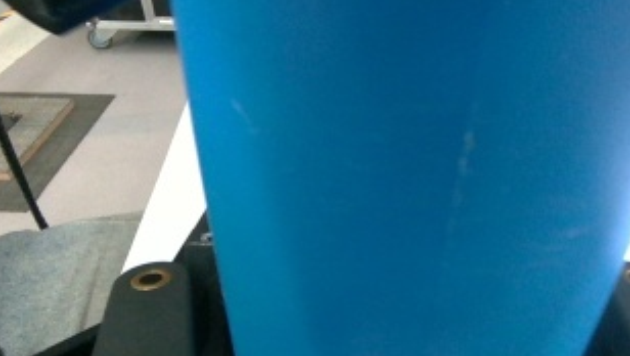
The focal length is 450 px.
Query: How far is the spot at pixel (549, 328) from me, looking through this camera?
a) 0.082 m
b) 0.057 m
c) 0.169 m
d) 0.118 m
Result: b)
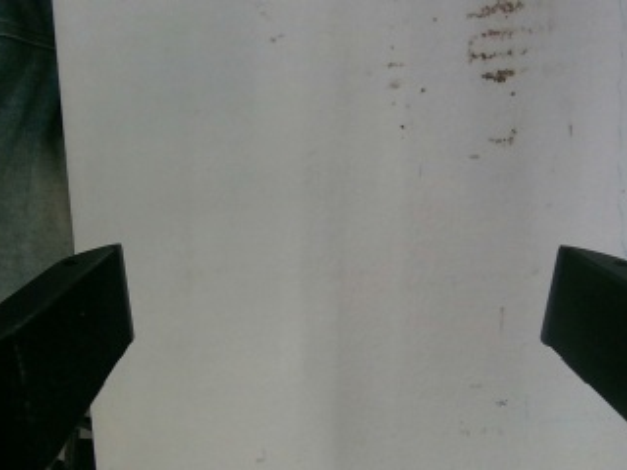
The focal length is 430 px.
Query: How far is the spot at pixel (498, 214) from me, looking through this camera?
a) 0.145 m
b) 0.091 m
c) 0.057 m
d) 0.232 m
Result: d)
